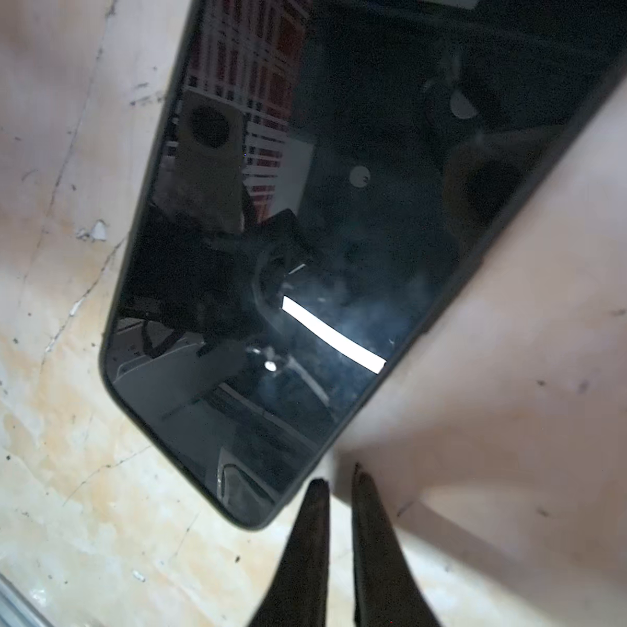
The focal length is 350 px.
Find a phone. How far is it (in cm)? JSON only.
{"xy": [367, 129], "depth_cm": 7.2}
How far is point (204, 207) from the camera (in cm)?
9.3
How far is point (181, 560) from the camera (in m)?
0.141
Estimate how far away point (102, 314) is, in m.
0.122
